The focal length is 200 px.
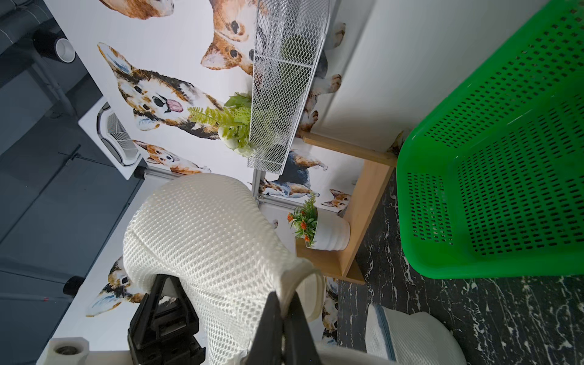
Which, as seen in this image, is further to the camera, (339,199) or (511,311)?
(339,199)

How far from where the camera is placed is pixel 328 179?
816 mm

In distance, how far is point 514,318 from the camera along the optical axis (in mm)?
277

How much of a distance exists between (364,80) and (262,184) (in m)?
0.578

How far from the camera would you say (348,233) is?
0.646 meters

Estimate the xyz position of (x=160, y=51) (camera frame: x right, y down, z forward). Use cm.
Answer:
(-31.0, -31.2, 51.2)

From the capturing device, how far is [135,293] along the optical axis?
749 millimetres

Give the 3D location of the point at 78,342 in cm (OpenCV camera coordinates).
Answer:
(-22.1, 15.9, 22.0)

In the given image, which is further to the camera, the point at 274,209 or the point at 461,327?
the point at 274,209

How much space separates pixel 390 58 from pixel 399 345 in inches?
19.99

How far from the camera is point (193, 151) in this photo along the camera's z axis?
0.818 meters

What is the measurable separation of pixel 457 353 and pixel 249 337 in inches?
15.82

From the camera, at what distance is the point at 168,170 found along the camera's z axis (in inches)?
38.34

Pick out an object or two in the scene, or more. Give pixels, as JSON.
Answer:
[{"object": "mesh", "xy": [205, 237]}]

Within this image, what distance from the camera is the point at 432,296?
40.4 cm

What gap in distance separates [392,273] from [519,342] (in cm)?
26.7

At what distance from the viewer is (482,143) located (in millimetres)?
369
